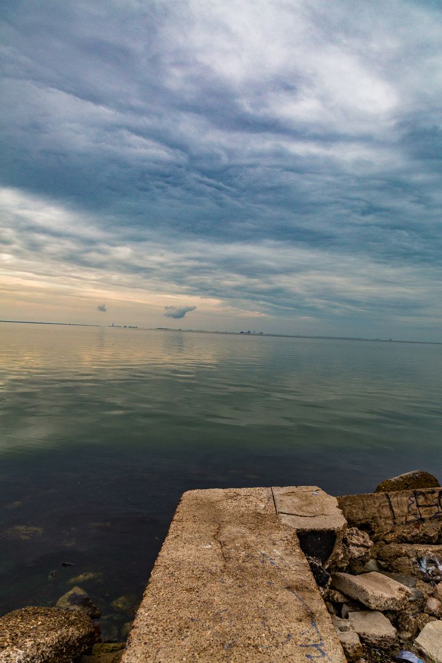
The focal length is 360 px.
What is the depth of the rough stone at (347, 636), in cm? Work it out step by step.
Opposite edges: (337, 617), (355, 662)
Physical size ≈ 43.6 cm
Size in the image = √((355 − 337)² + (662 − 617)²) = 48 px
Distance from the camera = focal length × physical size ÷ size in the image = 360 × 43.6 ÷ 48 = 327.0 cm
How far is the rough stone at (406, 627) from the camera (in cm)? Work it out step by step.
Opposite edges: (406, 610), (406, 640)
Physical size ≈ 30.1 cm
Size in the image = 640 − 610 = 30 px
Distance from the camera = focal length × physical size ÷ size in the image = 360 × 30.1 ÷ 30 = 361.2 cm
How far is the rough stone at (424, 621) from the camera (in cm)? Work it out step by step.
Opposite edges: (415, 625), (434, 613)
Physical size ≈ 22.1 cm
Size in the image = √((434 − 415)² + (625 − 613)²) = 22 px
Distance from the camera = focal length × physical size ÷ size in the image = 360 × 22.1 ÷ 22 = 361.6 cm
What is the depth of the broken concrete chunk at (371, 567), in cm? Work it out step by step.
Opposite edges: (360, 570), (380, 570)
Physical size ≈ 24.1 cm
Size in the image = 380 − 360 = 20 px
Distance from the camera = focal length × physical size ÷ size in the image = 360 × 24.1 ÷ 20 = 433.8 cm
